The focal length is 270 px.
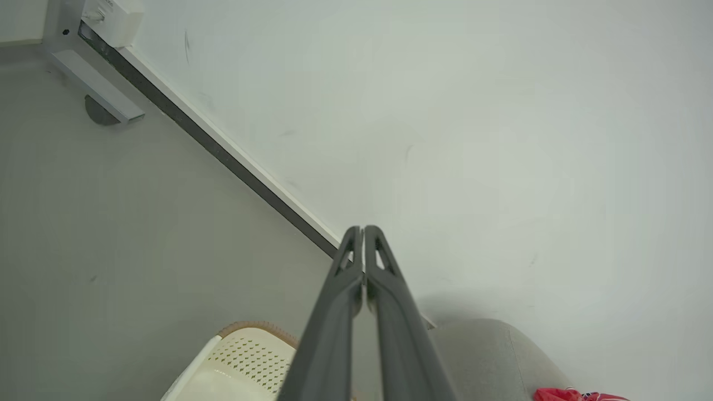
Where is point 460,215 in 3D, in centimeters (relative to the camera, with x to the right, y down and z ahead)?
(25.2, 1.1, 64.6)

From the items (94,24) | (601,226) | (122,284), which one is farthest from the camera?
(601,226)

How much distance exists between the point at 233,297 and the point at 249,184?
29.5 centimetres

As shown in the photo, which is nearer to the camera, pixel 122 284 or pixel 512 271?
pixel 122 284

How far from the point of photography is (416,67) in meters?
0.49

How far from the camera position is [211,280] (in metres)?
0.52

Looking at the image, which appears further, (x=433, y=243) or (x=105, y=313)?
(x=433, y=243)

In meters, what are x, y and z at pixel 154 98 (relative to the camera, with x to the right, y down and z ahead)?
(-0.461, -0.258, 0.608)

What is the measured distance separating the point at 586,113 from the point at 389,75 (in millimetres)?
369

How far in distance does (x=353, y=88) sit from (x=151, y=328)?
545 millimetres

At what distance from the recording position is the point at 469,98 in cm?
50.5

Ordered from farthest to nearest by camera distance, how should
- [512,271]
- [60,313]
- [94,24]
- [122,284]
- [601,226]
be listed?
[512,271], [601,226], [94,24], [122,284], [60,313]

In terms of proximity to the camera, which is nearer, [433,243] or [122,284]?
[122,284]

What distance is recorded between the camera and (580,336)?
777mm

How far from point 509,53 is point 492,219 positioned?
348 millimetres

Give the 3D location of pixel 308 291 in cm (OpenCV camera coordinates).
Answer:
(-11.6, 20.0, 67.4)

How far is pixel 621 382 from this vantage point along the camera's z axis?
83.5 cm

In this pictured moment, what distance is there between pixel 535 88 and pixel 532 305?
1.942ft

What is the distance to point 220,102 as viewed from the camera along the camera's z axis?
598 millimetres

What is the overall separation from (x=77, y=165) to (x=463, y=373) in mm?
848

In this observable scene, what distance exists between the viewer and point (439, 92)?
50.9 cm

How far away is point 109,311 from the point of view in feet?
1.27

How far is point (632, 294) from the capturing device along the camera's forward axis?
66.2 cm
